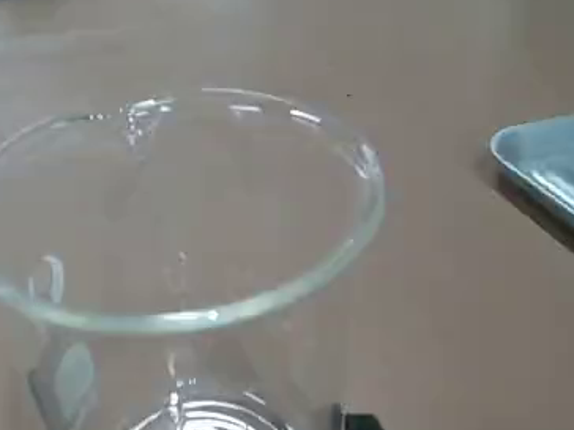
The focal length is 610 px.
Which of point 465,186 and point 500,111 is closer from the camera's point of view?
point 465,186

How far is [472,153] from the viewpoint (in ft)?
1.053

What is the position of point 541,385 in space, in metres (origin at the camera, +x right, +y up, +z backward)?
(0.078, -0.052, -0.200)

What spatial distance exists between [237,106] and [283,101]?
1.30 inches

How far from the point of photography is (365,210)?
0.900 feet

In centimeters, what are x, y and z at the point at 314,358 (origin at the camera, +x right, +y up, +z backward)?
(0.9, -4.8, -20.7)

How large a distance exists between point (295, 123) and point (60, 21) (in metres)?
0.293

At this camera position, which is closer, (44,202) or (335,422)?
(335,422)

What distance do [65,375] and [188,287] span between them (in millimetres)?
58

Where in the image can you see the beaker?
(172,345)

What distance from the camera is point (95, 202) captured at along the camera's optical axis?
0.277m

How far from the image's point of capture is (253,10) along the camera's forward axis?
53.5cm

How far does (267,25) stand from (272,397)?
0.375m

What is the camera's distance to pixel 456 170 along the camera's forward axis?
30.7 centimetres

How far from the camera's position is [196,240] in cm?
25.2

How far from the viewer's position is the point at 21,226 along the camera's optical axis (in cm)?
26.4

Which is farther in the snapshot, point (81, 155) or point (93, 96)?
point (93, 96)

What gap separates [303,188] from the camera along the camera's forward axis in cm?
28.9
